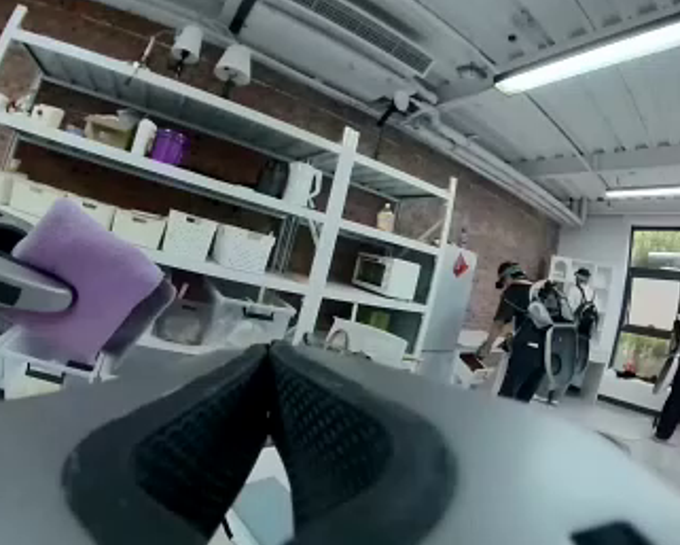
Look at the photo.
The distance between the lens and the cloth at (81,280) is 0.2 m.
Going straight from the point at (416,115) to the cloth at (81,280) covers 2.8 m.
The direct distance between the point at (327,66) and the point at (43,333) works out to 2.4 m.
How much farther the point at (416,115) is than the point at (327,66) from the camera: 0.5 m.
Comparing how far the point at (537,244) and the point at (206,293) are from the camera, the nearer is the point at (206,293).
Of the point at (132,185) and the point at (356,244), the one farther from the camera is the point at (356,244).
